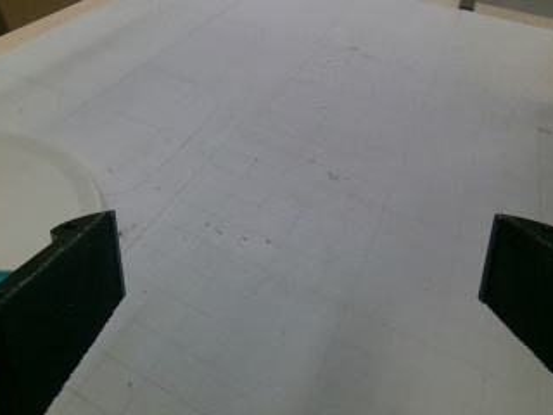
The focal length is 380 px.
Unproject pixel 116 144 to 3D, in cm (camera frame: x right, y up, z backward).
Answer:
(-12.1, 4.8, -27.9)

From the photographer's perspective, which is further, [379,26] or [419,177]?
[379,26]

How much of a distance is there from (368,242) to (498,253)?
147 millimetres

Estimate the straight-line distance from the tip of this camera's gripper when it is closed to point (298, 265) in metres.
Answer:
0.109

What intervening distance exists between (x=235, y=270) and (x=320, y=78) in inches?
9.22

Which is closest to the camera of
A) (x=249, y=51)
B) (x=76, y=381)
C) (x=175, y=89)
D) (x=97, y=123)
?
(x=76, y=381)

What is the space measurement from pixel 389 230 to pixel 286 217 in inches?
2.63

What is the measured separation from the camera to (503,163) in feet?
0.981

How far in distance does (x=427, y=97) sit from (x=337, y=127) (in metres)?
0.108

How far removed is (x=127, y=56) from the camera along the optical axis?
0.370 meters

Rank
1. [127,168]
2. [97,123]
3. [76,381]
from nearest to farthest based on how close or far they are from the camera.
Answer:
[76,381]
[127,168]
[97,123]

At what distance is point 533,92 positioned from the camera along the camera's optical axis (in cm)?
37.7

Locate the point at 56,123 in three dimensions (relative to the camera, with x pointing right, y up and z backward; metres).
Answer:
(-0.175, 0.066, -0.290)

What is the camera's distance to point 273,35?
0.428m

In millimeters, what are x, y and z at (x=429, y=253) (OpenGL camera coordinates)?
(94, -28, -233)

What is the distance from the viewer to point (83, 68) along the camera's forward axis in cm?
34.9

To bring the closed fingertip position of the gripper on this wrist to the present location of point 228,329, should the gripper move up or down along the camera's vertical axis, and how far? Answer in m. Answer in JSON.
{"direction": "down", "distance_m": 0.054}

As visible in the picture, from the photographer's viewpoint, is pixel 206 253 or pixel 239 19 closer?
pixel 206 253

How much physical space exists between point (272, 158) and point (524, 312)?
8.54 inches

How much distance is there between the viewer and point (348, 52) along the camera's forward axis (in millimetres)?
412

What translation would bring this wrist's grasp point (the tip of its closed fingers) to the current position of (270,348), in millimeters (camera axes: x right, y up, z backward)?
(-9, -62, -71)

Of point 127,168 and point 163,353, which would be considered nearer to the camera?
point 163,353

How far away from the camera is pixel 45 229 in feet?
0.687

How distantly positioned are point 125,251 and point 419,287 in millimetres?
170

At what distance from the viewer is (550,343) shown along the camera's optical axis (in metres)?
0.075

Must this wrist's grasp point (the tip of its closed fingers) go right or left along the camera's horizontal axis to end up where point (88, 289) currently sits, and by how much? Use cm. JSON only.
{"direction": "left", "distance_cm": 4.7}

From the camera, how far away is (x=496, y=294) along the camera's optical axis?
0.089m
